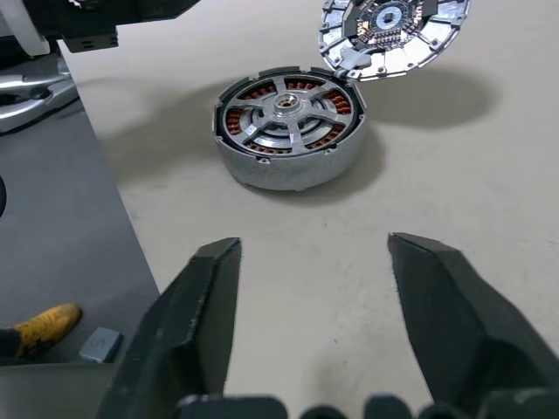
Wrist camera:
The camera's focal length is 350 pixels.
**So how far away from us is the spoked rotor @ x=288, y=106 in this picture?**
19.6 cm

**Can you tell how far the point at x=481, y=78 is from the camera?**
23.8 cm

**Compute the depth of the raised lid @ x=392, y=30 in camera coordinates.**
19.8 cm

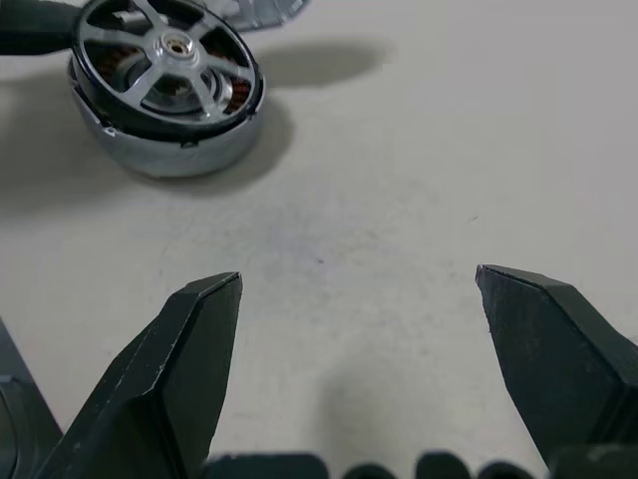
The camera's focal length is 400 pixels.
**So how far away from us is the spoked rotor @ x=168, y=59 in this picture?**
17.3 cm

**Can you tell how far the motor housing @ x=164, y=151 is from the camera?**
17.3 cm

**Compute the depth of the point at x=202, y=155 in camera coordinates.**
18.0 cm

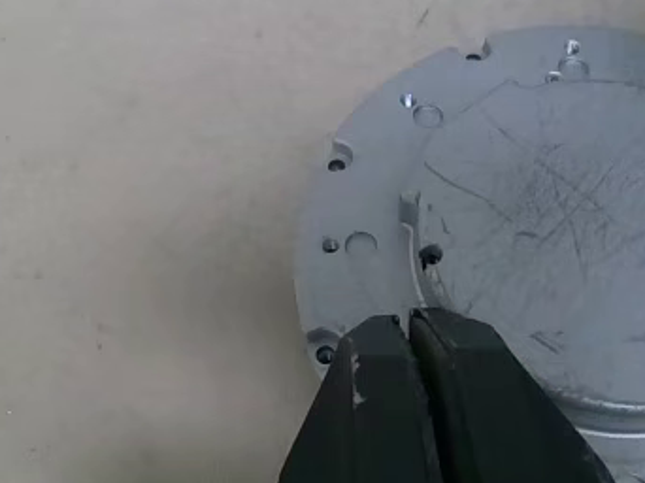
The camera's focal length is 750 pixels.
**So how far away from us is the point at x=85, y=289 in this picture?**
13.8 cm

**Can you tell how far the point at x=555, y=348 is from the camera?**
10.2 cm

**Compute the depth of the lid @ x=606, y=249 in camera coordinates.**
10.9 cm

